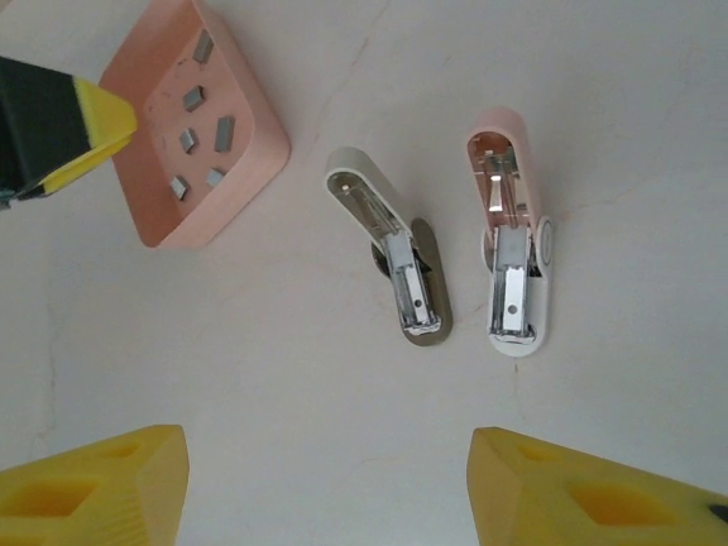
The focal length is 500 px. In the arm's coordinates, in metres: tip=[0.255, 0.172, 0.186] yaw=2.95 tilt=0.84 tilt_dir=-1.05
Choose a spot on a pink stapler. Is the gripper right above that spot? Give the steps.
Pink stapler: at (512, 249)
Going straight down, the gripper lands at: (542, 384)
Gap right in the image ~ -0.005 m
Gap up in the image ~ 0.062 m
Image right, in the arm's axes = (cos(yaw), sin(yaw)) = (cos(2.95), sin(2.95)) = (-0.982, 0.190)
Image up, in the arm's axes = (-sin(yaw), cos(yaw)) = (-0.190, -0.982)
Move = gap right * image right + gap up * image up = -0.005 * (-0.982, 0.190) + 0.062 * (-0.190, -0.982) = (-0.007, -0.062) m
New position = tip + move = (0.255, 0.172) + (-0.007, -0.062) = (0.248, 0.110) m
Length of the move = sqrt((-0.007)**2 + (-0.062)**2) = 0.062 m
Lined up (within 0.02 m)? 0.062 >= 0.02, so no
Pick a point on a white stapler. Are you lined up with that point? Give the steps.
White stapler: at (393, 254)
Going straight down, the gripper lands at: (542, 384)
Gap right in the image ~ -0.065 m
Gap up in the image ~ 0.065 m
Image right, in the arm's axes = (cos(yaw), sin(yaw)) = (cos(2.95), sin(2.95)) = (-0.982, 0.190)
Image up, in the arm's axes = (-sin(yaw), cos(yaw)) = (-0.190, -0.982)
Move = gap right * image right + gap up * image up = -0.065 * (-0.982, 0.190) + 0.065 * (-0.190, -0.982) = (0.051, -0.076) m
New position = tip + move = (0.255, 0.172) + (0.051, -0.076) = (0.306, 0.096) m
Length of the move = sqrt(0.051**2 + (-0.076)**2) = 0.092 m
Lined up (within 0.02 m)? 0.092 >= 0.02, so no
